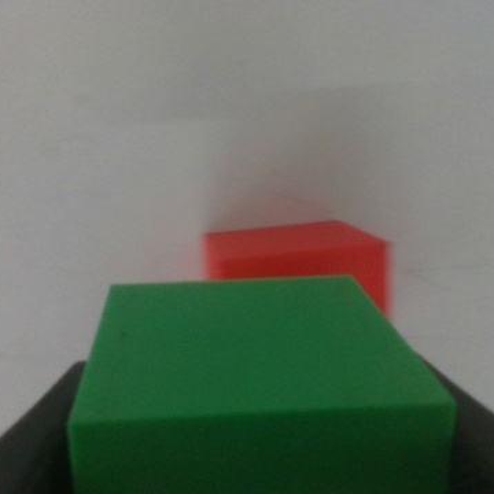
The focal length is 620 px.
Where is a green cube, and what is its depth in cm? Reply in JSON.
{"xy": [261, 390], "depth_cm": 9.2}
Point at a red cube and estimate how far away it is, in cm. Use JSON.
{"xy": [309, 254], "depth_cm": 19.0}
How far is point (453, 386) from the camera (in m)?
0.11
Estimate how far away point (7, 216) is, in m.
0.21
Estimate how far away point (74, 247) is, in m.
0.22
